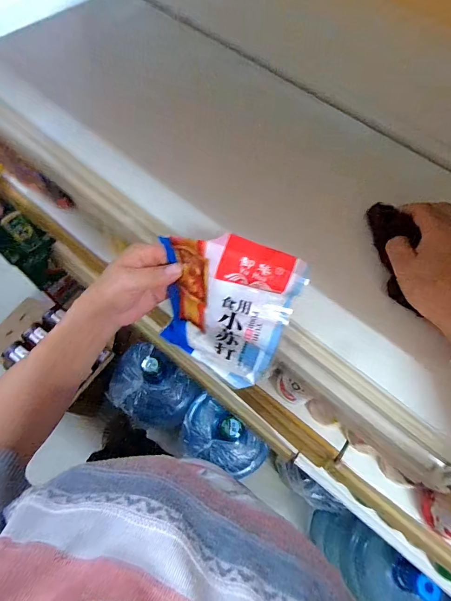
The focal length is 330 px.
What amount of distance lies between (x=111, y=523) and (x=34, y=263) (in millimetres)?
998

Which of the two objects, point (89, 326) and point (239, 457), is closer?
point (89, 326)

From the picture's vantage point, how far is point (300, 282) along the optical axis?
27.4cm

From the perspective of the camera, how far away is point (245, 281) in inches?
11.01

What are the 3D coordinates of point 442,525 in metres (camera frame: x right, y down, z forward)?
(0.307, 0.319, 0.460)

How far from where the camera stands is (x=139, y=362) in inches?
38.03

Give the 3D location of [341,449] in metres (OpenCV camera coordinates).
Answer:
(0.189, 0.244, 0.532)

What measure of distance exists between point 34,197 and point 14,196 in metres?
0.199

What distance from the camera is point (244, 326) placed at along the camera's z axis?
0.304 metres

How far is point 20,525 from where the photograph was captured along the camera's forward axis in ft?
0.648

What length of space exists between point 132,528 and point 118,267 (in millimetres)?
219

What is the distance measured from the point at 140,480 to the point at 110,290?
0.176 metres

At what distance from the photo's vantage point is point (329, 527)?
1010 millimetres

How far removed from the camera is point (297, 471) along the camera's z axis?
0.948 m

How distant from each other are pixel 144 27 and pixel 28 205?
0.500m

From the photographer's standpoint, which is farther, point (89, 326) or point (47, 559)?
point (89, 326)

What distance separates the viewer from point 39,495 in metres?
0.226

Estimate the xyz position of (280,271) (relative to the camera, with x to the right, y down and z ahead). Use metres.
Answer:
(0.046, -0.024, 0.272)

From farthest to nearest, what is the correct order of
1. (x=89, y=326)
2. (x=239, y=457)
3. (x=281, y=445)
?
(x=239, y=457) → (x=281, y=445) → (x=89, y=326)

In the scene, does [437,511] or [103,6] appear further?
[103,6]

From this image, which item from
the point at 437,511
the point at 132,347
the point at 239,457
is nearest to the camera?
the point at 437,511

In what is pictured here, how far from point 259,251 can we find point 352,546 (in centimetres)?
97.3

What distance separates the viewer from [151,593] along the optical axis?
0.177 meters
